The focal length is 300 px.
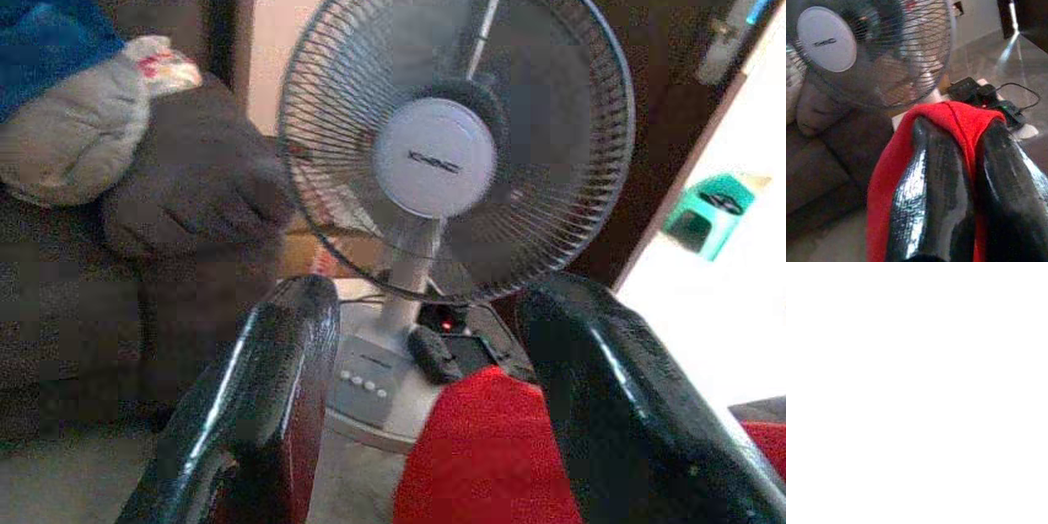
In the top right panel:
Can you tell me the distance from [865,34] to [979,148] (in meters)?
0.42

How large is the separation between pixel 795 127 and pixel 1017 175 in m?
0.97

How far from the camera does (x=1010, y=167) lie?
0.206 feet

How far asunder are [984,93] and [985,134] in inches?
29.03

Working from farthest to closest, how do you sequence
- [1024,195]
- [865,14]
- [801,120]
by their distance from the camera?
[801,120] → [865,14] → [1024,195]

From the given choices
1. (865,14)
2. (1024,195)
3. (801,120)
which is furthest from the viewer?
(801,120)

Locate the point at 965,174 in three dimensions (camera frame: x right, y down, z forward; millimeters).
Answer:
(11, 9, 63)

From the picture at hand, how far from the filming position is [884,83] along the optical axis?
1.678 ft

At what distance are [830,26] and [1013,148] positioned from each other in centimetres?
39.8

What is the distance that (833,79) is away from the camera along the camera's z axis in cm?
52.4

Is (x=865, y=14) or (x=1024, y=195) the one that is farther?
(x=865, y=14)

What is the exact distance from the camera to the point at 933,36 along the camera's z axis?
1.413ft

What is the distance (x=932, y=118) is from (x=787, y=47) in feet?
1.74

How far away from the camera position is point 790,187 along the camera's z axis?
91.6 cm

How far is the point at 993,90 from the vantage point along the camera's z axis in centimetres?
77.1

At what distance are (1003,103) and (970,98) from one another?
0.10 metres

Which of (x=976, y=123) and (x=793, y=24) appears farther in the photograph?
(x=793, y=24)

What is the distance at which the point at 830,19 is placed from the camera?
401 millimetres

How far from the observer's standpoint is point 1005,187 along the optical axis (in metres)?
0.06

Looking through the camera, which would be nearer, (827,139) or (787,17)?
(787,17)

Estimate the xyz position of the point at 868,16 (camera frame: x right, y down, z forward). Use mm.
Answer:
(-73, -174, 442)

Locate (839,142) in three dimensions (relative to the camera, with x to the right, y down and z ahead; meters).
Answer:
(-0.233, 0.034, 0.905)

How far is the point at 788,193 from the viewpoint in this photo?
3.038ft
